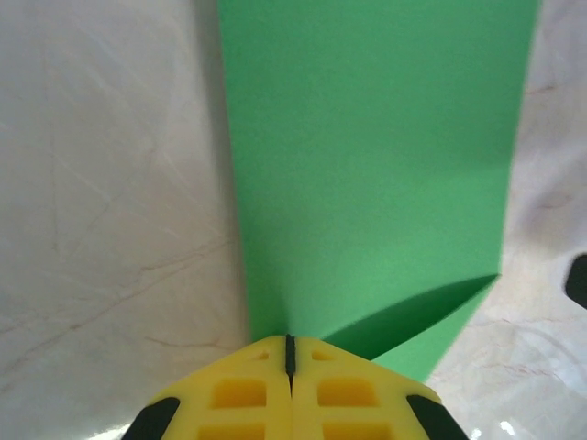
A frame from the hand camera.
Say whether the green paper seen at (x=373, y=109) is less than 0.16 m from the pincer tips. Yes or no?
yes

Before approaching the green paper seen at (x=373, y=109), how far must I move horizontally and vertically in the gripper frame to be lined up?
right by 0.020 m / up by 0.058 m

